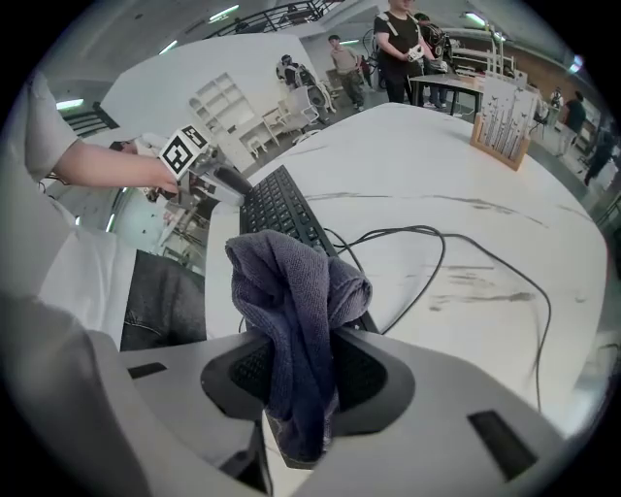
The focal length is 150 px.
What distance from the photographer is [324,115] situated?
87.60 inches

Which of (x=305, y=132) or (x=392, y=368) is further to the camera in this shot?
(x=305, y=132)

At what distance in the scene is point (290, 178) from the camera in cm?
24.2

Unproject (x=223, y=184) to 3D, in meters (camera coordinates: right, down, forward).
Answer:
(-0.166, -0.126, 0.239)

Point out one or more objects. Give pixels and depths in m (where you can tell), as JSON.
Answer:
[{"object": "wooden rack", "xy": [505, 121]}, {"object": "bunched dark blue-grey cloth", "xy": [295, 291], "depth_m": 0.091}]

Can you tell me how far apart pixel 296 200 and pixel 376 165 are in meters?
0.142

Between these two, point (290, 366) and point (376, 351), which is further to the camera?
point (290, 366)

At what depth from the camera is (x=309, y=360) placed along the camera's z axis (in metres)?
0.085

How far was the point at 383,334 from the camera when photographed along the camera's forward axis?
0.108 m

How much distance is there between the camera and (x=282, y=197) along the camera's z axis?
0.222 meters

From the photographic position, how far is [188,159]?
0.597ft

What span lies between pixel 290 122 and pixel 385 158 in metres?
2.633

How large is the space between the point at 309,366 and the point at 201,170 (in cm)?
33.1

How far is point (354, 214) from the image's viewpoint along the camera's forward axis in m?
0.177

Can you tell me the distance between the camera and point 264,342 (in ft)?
0.254

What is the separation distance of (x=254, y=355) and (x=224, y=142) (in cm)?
337.7

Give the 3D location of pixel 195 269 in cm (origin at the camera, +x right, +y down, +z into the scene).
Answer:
(-175.6, 27.6, 187.4)

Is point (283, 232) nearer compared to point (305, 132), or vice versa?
point (283, 232)
